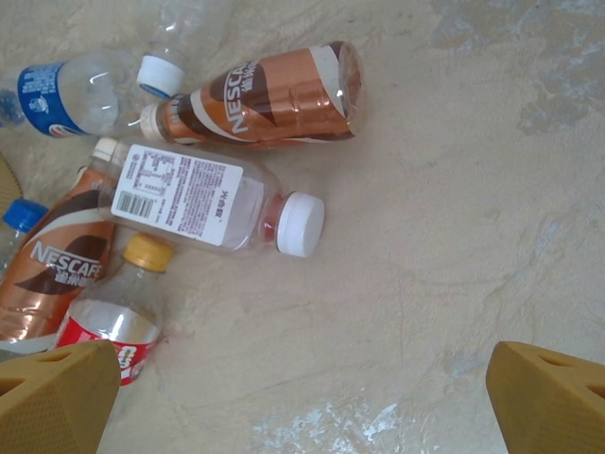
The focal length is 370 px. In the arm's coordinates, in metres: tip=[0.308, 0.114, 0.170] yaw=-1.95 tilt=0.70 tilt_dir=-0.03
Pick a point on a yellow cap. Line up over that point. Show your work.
Yellow cap: pixel (147, 253)
Where the gripper would land: (372, 317)
Offset right in the image ~ -0.142 m
Offset up in the image ~ 0.043 m
Image right, in the arm's axes = (cos(yaw), sin(yaw)) = (cos(-1.95), sin(-1.95)) = (-0.370, -0.929)
Image up, in the arm's axes = (-sin(yaw), cos(yaw)) = (0.929, -0.370)
Move = offset right * image right + offset up * image up = -0.142 * (-0.370, -0.929) + 0.043 * (0.929, -0.370) = (0.092, 0.116) m
Target = tip + move = (0.308, 0.114) + (0.092, 0.116) = (0.400, 0.230) m
Distance to move = sqrt(0.092**2 + 0.116**2) = 0.148 m
Already lined up (within 0.02 m)? 0.148 >= 0.02, so no
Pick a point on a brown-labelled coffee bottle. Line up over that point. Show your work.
Brown-labelled coffee bottle: pixel (274, 95)
Where the gripper would land: (372, 317)
Offset right in the image ~ -0.044 m
Offset up in the image ~ 0.130 m
Image right, in the arm's axes = (cos(yaw), sin(yaw)) = (cos(-1.95), sin(-1.95)) = (-0.370, -0.929)
Image up, in the arm's axes = (-sin(yaw), cos(yaw)) = (0.929, -0.370)
Move = offset right * image right + offset up * image up = -0.044 * (-0.370, -0.929) + 0.130 * (0.929, -0.370) = (0.137, -0.007) m
Target = tip + move = (0.308, 0.114) + (0.137, -0.007) = (0.445, 0.107) m
Distance to move = sqrt(0.137**2 + (-0.007)**2) = 0.137 m
Already lined up (within 0.02 m)? 0.137 >= 0.02, so no
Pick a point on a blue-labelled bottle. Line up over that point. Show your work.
Blue-labelled bottle: pixel (66, 95)
Where the gripper would land: (372, 317)
Offset right in the image ~ -0.207 m
Offset up in the image ~ 0.158 m
Image right, in the arm's axes = (cos(yaw), sin(yaw)) = (cos(-1.95), sin(-1.95)) = (-0.370, -0.929)
Image up, in the arm's axes = (-sin(yaw), cos(yaw)) = (0.929, -0.370)
Move = offset right * image right + offset up * image up = -0.207 * (-0.370, -0.929) + 0.158 * (0.929, -0.370) = (0.223, 0.134) m
Target = tip + move = (0.308, 0.114) + (0.223, 0.134) = (0.531, 0.248) m
Distance to move = sqrt(0.223**2 + 0.134**2) = 0.260 m
Already lined up (within 0.02 m)? 0.260 >= 0.02, so no
